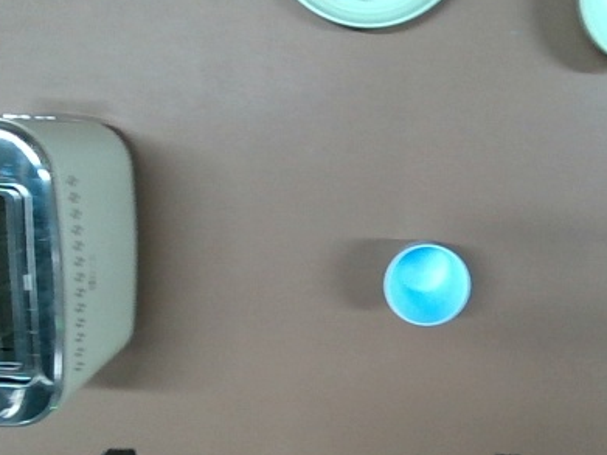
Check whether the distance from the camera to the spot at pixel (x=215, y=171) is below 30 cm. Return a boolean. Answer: false
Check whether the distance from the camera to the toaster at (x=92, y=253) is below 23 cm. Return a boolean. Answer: false
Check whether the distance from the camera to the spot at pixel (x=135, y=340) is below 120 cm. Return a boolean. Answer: true
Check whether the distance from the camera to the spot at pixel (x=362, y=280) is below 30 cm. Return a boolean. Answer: false
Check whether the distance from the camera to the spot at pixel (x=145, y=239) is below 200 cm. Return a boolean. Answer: true
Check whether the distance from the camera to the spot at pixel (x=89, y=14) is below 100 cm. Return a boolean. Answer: true
